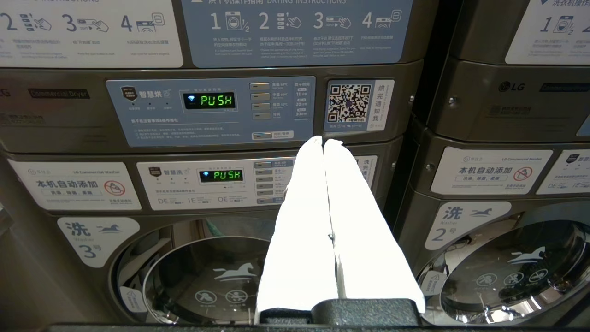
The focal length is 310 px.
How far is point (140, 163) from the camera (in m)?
0.484
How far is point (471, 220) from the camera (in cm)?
63.4
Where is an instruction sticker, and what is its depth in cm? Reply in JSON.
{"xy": [68, 186], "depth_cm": 51.6}
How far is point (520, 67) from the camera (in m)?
0.437
